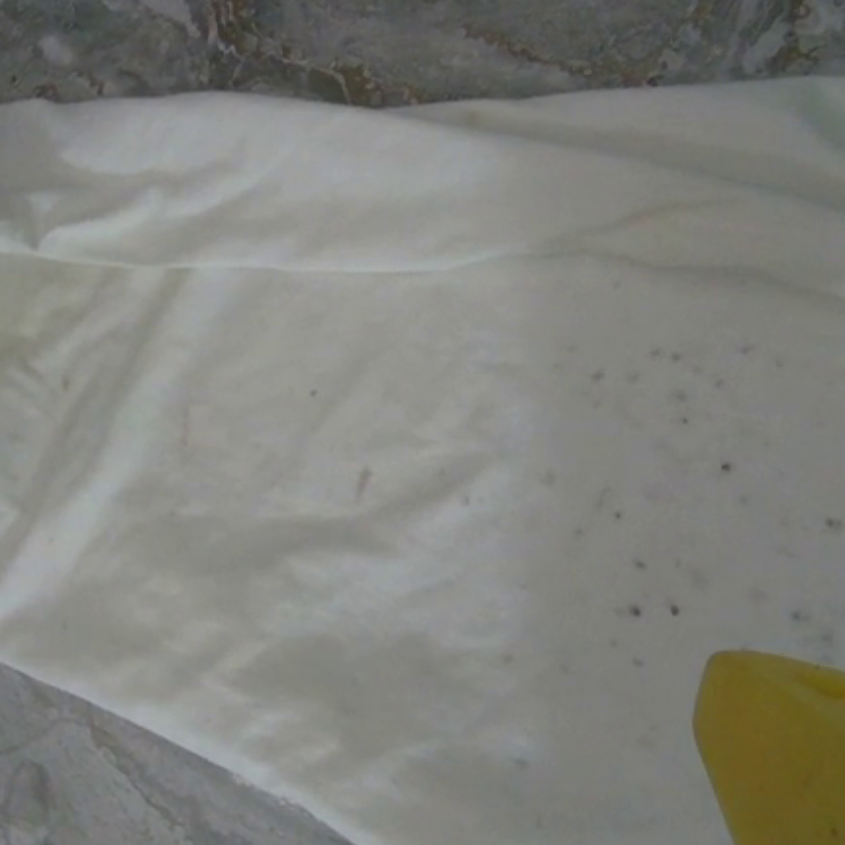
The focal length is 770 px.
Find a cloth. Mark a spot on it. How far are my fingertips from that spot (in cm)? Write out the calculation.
Where the fingertips would meet: pixel (321, 694), depth ≈ 9.3 cm
Cloth: pixel (369, 442), depth ≈ 29.0 cm
Ahead = object depth - fingertip depth = 29.0 - 9.3 = 19.7 cm
Right of the fingertips ≈ 2.1 cm
Down from the fingertips ≈ -2.1 cm
Total distance = sqrt(ahead^2 + right^2 + down^2) = sqrt(19.7^2 + 2.1^2 + (-2.1)^2) = 19.9 cm
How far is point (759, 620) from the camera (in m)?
0.22
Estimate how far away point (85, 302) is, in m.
0.38
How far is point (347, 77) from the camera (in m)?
0.32
